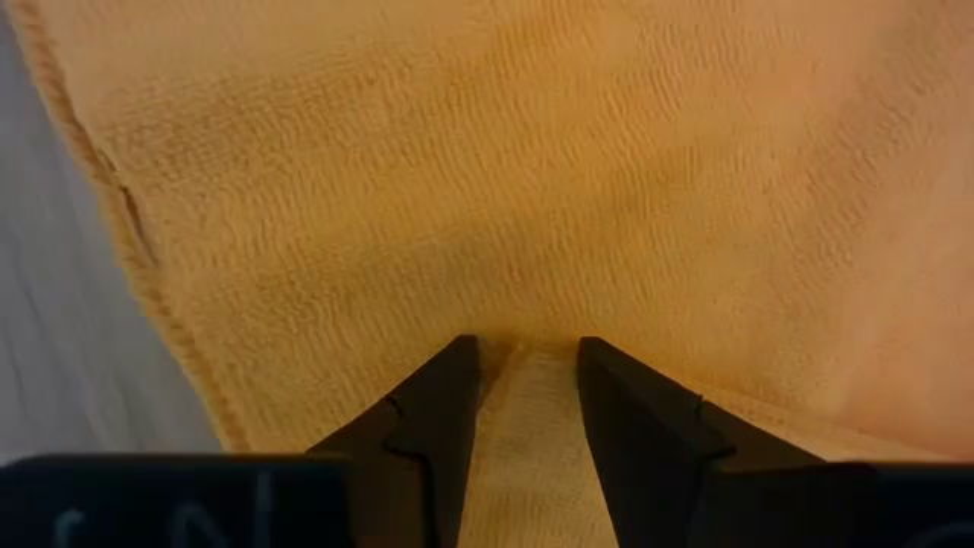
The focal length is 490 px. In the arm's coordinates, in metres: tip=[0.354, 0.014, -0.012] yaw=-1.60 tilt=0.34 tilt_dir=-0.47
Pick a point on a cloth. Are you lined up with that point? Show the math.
Cloth: at (658, 174)
Spot straight below the gripper: (536, 365)
Gap right in the image ≈ 0.026 m
Gap up in the image ≈ 0.042 m
Image right, in the arm's axes = (cos(yaw), sin(yaw)) = (cos(-1.60), sin(-1.60)) = (-0.029, -1.000)
Image up, in the arm's axes = (-sin(yaw), cos(yaw)) = (1.000, -0.029)
Move = gap right × image right + gap up × image up = 0.026 × (-0.029, -1.000) + 0.042 × (1.000, -0.029) = (0.041, -0.027) m
New position = tip + move = (0.354, 0.014) + (0.041, -0.027) = (0.395, -0.013) m
Length of the move = √(0.041² + (-0.027)²) = 0.049 m
Lined up (within 0.02 m)? 0.049 ≥ 0.02, so no
